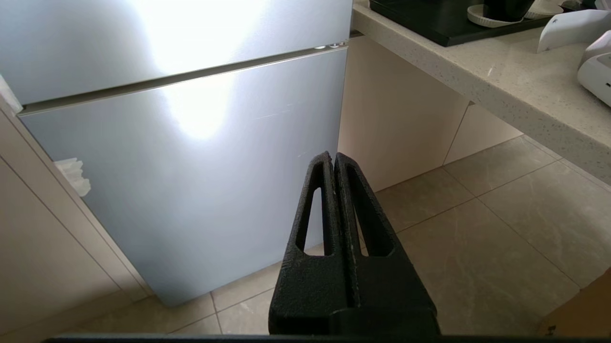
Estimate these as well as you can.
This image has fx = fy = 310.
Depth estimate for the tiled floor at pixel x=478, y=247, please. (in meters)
1.216 meters.

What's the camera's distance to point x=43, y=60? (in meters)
0.467 meters.

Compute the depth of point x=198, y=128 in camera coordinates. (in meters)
0.666 meters.

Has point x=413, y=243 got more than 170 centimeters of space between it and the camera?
Nope.

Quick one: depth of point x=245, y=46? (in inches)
23.9 inches.

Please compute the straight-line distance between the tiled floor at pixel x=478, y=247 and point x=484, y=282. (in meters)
0.151 meters.

